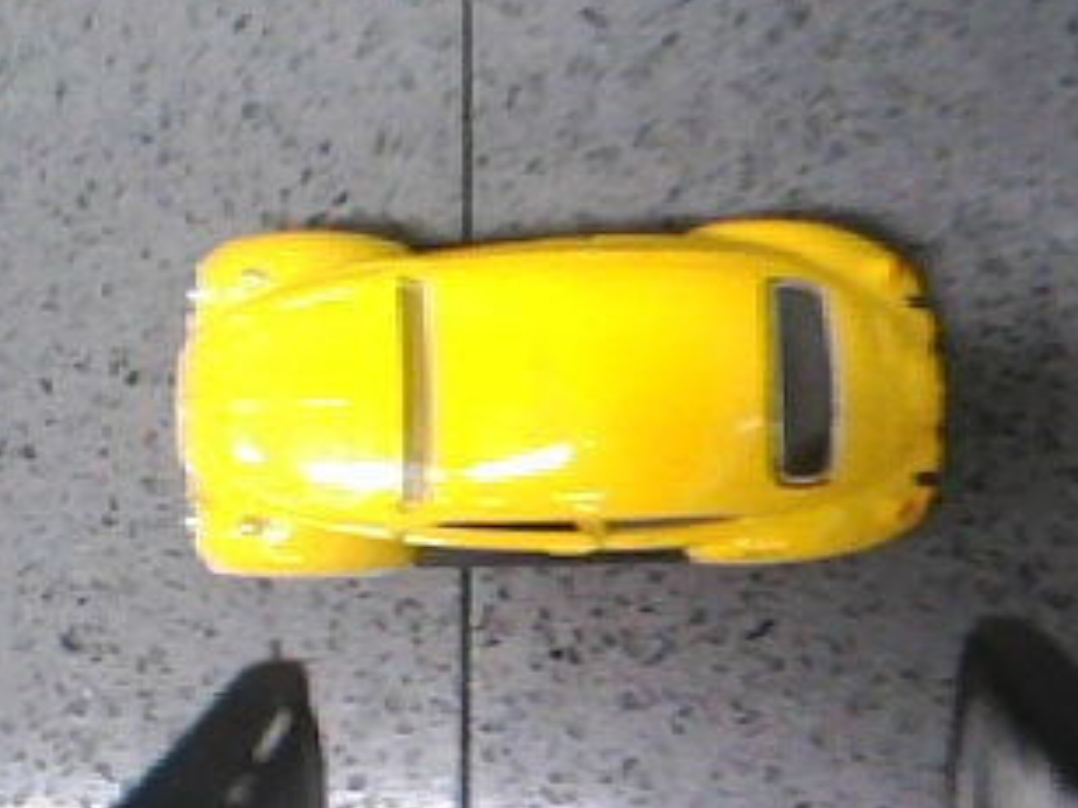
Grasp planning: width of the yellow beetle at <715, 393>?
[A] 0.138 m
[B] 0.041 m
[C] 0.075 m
B
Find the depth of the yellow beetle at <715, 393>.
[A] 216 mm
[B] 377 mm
A
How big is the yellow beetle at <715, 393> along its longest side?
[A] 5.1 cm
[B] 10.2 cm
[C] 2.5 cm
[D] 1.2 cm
B
